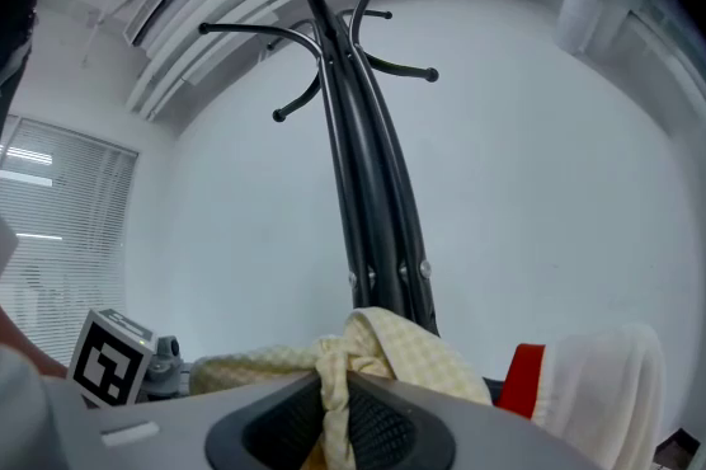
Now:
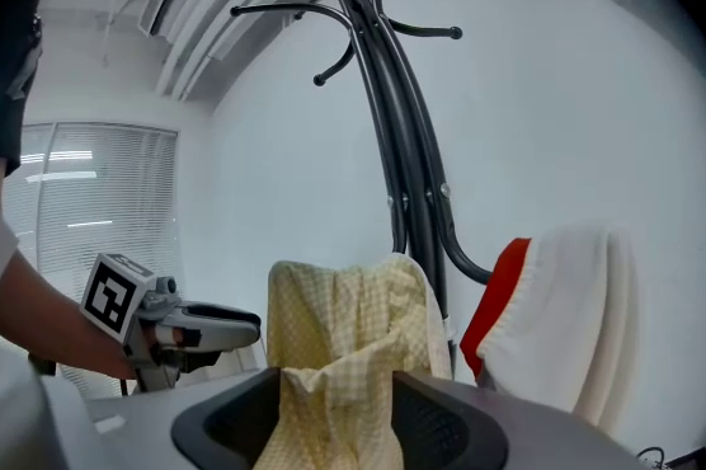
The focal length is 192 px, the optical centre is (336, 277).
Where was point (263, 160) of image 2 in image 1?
[221, 194]
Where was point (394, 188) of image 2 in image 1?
[357, 260]
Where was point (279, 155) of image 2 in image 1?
[238, 191]
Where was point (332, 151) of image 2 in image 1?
[291, 192]
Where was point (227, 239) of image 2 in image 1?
[176, 274]
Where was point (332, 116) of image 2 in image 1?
[294, 156]
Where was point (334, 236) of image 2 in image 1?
[289, 282]
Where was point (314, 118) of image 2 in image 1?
[276, 156]
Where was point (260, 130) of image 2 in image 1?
[222, 162]
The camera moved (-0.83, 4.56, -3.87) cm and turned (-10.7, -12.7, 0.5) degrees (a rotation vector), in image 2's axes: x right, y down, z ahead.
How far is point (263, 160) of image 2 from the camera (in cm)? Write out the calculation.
Match in image 1: (221, 194)
Lens distortion: too large to triangulate
Depth ≈ 90.4 cm
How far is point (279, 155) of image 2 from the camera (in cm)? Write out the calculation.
Match in image 1: (238, 191)
Lens distortion: too large to triangulate
Depth ≈ 82.4 cm
